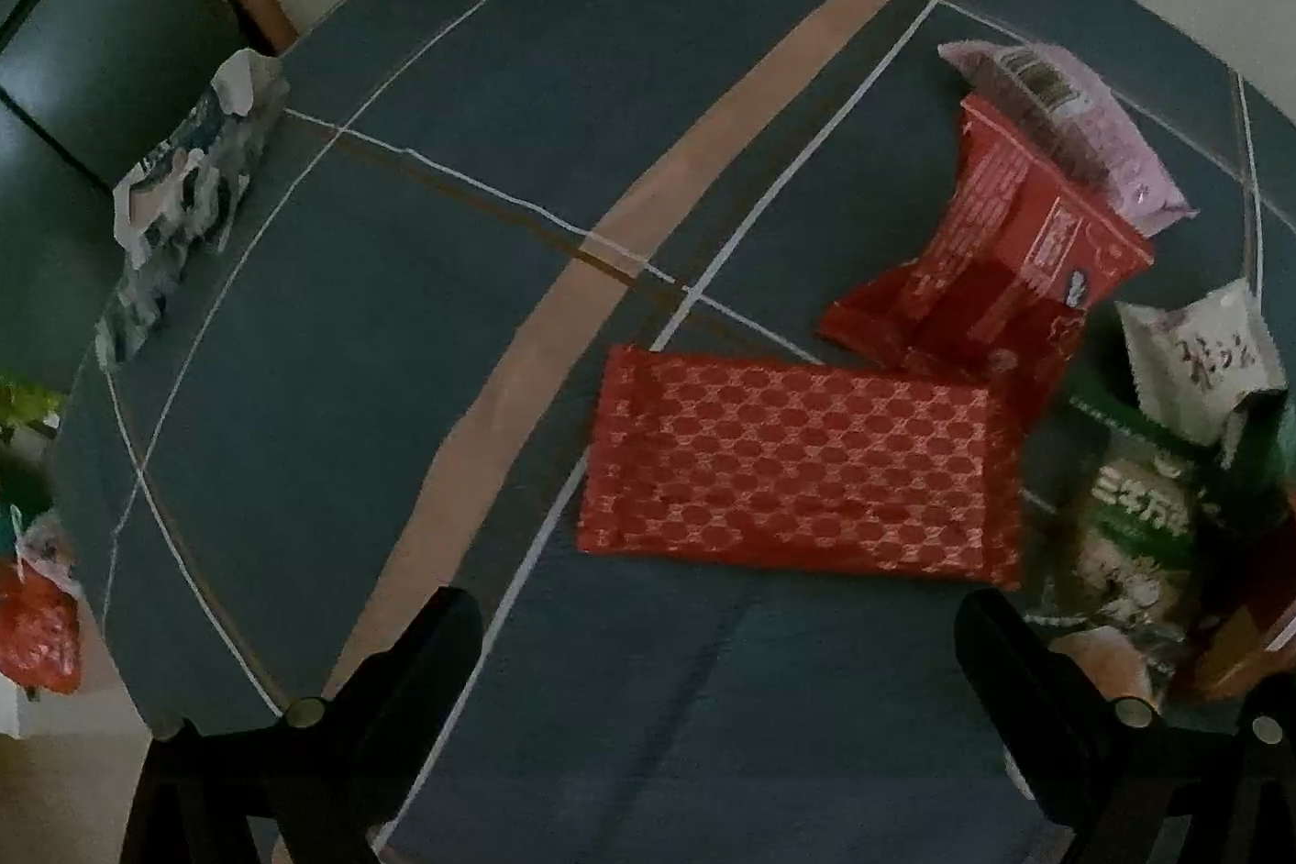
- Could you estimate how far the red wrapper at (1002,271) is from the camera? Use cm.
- 12.2 centimeters
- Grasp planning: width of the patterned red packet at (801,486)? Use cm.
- 5.4 centimeters
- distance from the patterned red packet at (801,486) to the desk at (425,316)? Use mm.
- 141 millimeters
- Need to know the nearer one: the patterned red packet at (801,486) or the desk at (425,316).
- the patterned red packet
